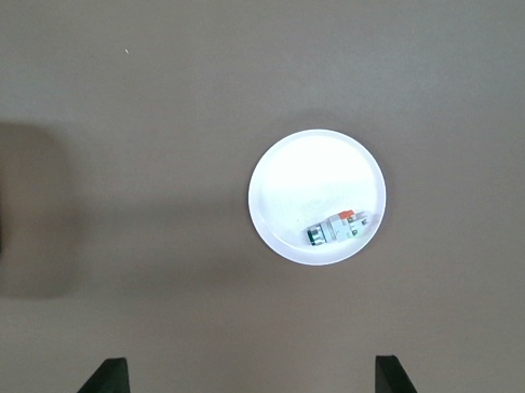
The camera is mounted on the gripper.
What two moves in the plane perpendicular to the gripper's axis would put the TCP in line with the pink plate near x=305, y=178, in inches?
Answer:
The gripper should go 1.9 inches right and 2.3 inches up.
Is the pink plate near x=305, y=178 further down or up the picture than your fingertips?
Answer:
In the picture, the pink plate near x=305, y=178 appears further up.
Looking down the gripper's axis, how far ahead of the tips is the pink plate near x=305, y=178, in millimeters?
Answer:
About 413 millimeters.
